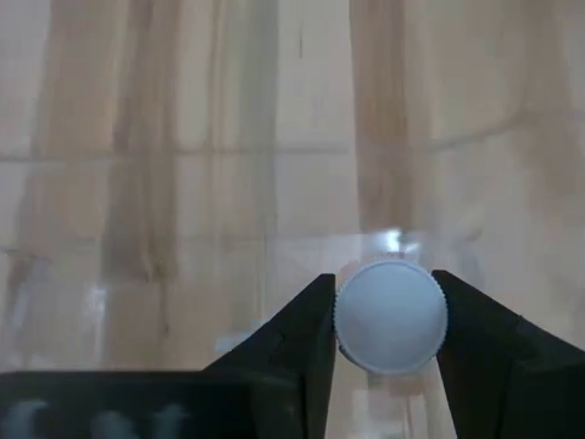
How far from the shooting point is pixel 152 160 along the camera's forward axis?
0.22 meters

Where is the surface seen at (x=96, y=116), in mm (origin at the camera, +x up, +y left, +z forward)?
(56, 107, 227)

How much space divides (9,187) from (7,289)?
0.05 m

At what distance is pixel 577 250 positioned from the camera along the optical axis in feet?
0.67

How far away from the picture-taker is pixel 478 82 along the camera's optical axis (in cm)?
22.8

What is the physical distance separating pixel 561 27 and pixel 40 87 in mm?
315

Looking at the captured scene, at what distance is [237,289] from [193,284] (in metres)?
0.02

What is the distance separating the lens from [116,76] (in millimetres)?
233

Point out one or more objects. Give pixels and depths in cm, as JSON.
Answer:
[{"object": "round white cap", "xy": [393, 314], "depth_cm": 9.5}]

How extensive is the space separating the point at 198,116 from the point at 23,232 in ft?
0.35

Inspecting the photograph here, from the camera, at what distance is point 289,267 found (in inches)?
8.09

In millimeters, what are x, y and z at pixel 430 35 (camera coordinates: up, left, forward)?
(113, -85, 236)

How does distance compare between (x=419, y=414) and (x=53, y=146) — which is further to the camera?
(x=53, y=146)

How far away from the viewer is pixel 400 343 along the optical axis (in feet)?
0.30

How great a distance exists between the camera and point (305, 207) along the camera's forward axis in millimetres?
213

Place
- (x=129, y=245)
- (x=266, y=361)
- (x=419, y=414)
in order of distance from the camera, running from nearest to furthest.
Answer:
(x=266, y=361) → (x=419, y=414) → (x=129, y=245)

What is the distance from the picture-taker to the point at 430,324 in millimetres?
93

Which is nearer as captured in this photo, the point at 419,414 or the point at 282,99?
the point at 419,414
